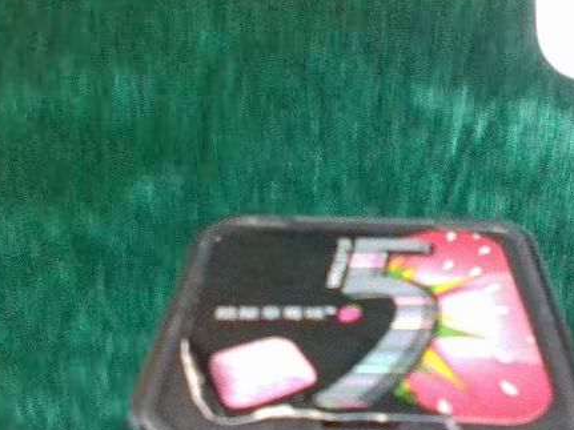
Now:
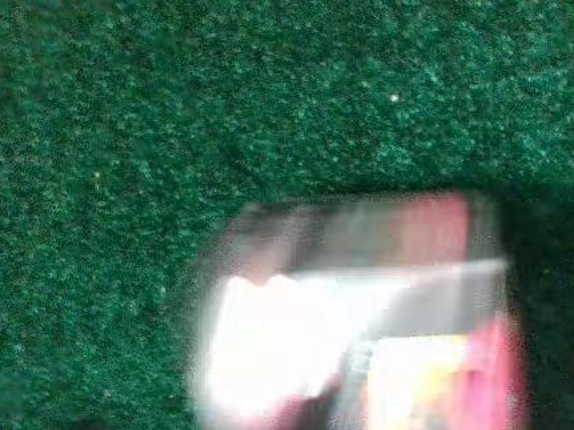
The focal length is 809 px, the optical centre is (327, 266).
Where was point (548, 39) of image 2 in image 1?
out of view
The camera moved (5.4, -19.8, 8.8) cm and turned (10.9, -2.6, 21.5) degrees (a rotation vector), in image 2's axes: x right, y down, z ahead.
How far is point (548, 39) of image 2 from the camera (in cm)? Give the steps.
In image 1: out of view, so can't triangulate
Estimated depth: about 14.5 cm
